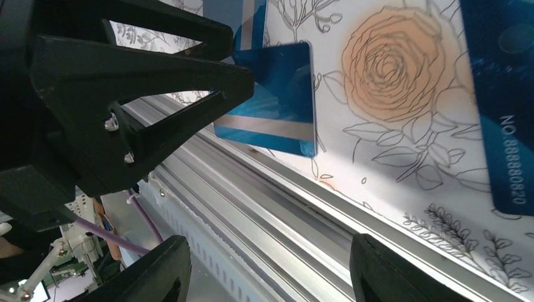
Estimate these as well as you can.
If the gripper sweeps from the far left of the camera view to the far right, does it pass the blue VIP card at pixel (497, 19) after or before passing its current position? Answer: After
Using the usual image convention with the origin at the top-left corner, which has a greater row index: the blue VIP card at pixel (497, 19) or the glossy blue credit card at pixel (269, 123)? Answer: The glossy blue credit card
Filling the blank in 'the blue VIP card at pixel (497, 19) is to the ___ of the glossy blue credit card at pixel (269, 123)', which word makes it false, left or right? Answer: Left
